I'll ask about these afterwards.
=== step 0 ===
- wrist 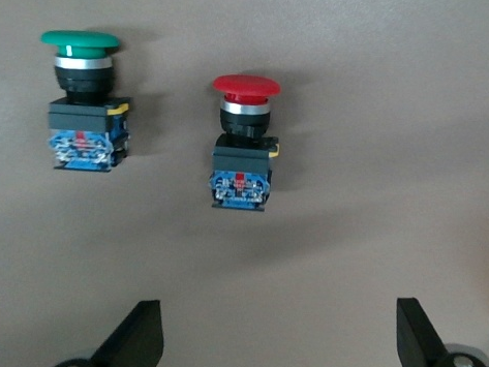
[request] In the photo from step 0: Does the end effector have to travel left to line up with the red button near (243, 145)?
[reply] Yep
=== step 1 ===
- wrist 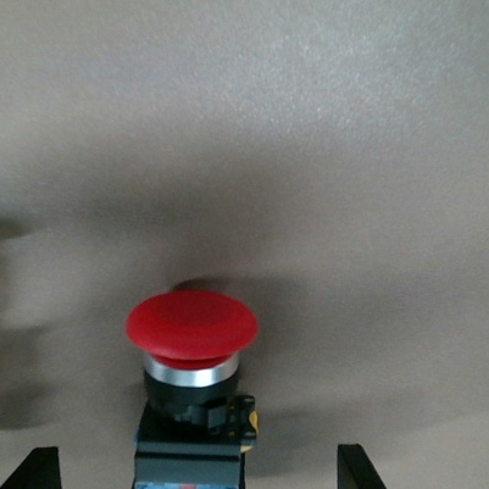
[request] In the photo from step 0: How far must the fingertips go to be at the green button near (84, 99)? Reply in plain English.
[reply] About 16.4 cm straight-line.
